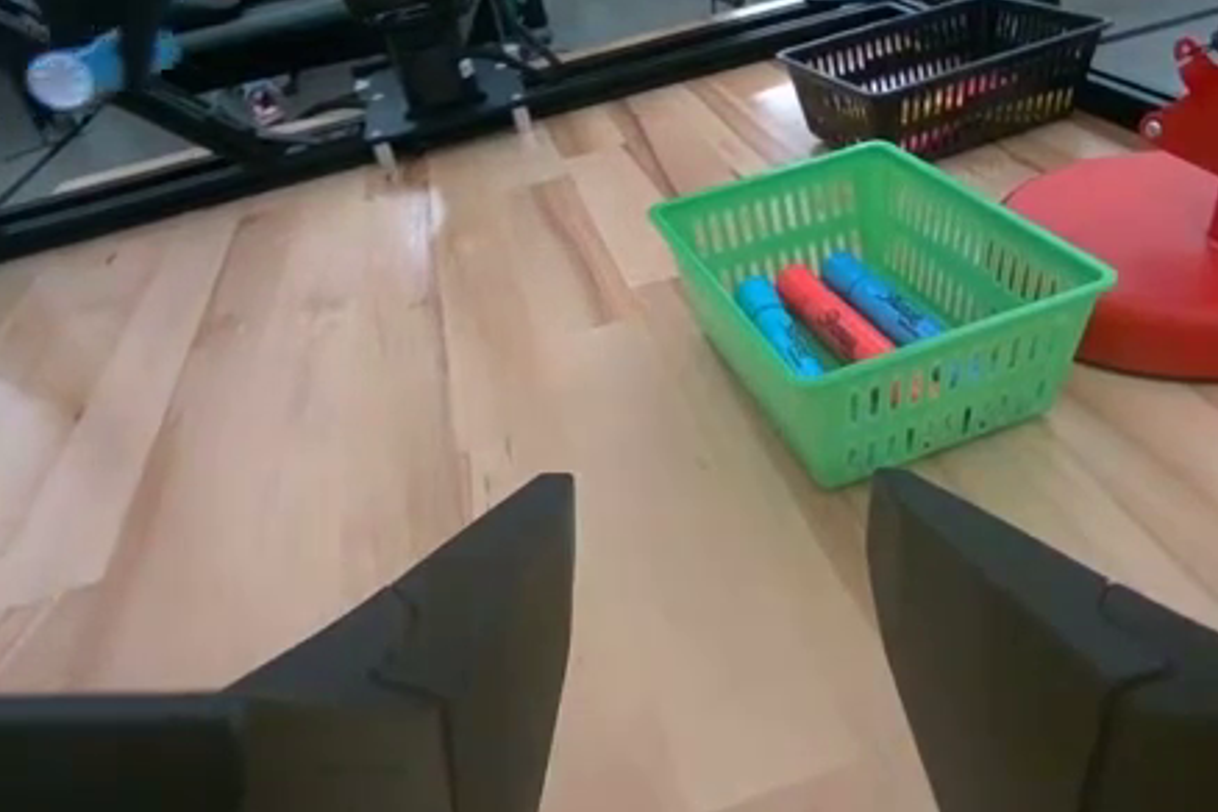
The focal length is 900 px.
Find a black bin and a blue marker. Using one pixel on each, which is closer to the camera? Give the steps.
Black bin: at (938, 82), depth: about 47.9 cm
Blue marker: at (857, 290), depth: about 37.4 cm
Comparison: 37.4 < 47.9
Closer to the camera: blue marker
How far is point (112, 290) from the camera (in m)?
0.584
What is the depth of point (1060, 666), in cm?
6.7
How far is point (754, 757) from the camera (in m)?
0.230
